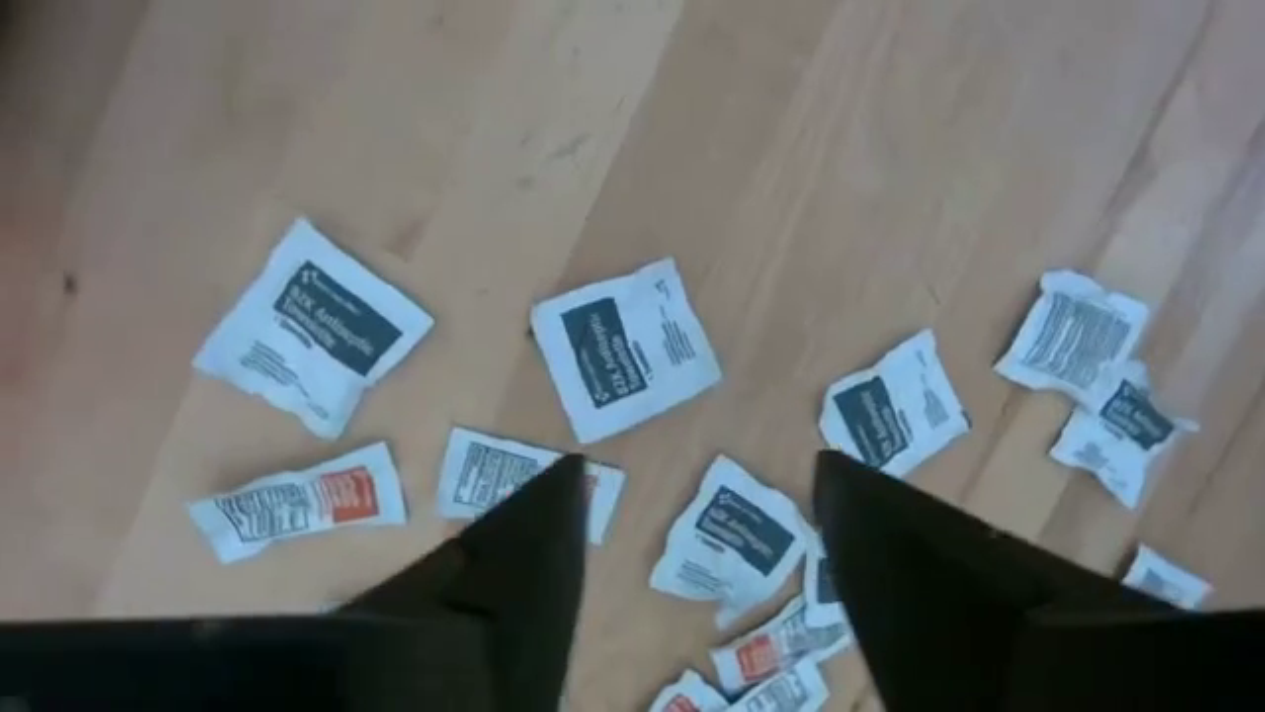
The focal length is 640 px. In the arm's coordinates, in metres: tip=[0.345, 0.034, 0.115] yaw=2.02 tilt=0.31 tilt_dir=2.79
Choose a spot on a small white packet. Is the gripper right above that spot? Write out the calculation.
Small white packet: at (629, 358)
Going straight down, the gripper lands at: (591, 373)
Offset right in the image ≈ 0.013 m
Offset up in the image ≈ 0.005 m
Image right, in the arm's axes = (cos(yaw), sin(yaw)) = (cos(2.02), sin(2.02)) = (-0.434, 0.901)
Image up, in the arm's axes = (-sin(yaw), cos(yaw)) = (-0.901, -0.434)
Move = offset right × image right + offset up × image up = 0.013 × (-0.434, 0.901) + 0.005 × (-0.901, -0.434) = (-0.010, 0.010) m
New position = tip + move = (0.345, 0.034) + (-0.010, 0.010) = (0.335, 0.044) m
Distance to move = √((-0.010)² + 0.010²) = 0.014 m
Lined up (within 0.02 m)? 0.014 < 0.02, so yes
